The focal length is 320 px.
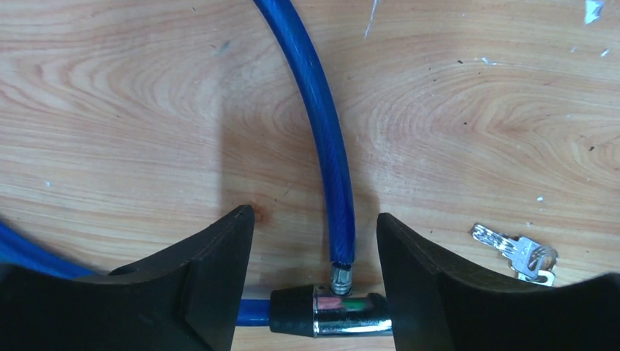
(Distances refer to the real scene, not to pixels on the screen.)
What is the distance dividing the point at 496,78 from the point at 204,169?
0.139 meters

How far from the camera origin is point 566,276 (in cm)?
17.2

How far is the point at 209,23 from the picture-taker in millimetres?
129

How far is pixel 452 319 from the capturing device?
65 millimetres

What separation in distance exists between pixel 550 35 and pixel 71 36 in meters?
0.203

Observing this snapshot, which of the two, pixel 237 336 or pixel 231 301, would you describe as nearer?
pixel 231 301

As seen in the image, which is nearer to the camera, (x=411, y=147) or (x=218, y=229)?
(x=218, y=229)

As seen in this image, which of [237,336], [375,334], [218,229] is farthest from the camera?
[237,336]

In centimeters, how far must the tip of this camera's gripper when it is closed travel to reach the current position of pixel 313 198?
1.0

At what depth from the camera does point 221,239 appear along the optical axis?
0.101 metres

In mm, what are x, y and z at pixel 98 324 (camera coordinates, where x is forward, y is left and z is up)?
(49, 34, -23)

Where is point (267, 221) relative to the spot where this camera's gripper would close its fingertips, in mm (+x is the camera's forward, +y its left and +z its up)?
(6, 23, -3)

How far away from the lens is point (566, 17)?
0.134m

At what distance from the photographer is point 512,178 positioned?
0.154 meters

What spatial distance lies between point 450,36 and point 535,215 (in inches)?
3.97

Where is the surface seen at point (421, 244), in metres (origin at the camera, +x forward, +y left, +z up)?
(0.101, -0.034, -0.021)

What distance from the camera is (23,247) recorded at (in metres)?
0.148

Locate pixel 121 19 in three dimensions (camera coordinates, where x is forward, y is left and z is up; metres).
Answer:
(0.127, 0.079, 0.065)

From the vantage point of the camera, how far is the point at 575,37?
0.137m

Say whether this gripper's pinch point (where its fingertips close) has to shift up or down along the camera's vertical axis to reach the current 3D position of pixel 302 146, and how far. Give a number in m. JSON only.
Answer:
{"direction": "up", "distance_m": 0.033}

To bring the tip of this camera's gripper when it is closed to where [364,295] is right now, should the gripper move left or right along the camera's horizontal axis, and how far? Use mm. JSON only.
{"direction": "right", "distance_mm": 25}

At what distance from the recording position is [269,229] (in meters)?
0.156

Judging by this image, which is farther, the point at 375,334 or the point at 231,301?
the point at 375,334

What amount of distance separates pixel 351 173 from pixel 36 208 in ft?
0.494

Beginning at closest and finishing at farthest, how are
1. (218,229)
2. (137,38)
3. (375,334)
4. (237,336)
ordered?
(218,229)
(137,38)
(375,334)
(237,336)

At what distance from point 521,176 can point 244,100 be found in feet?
0.452

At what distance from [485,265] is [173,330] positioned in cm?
15.8
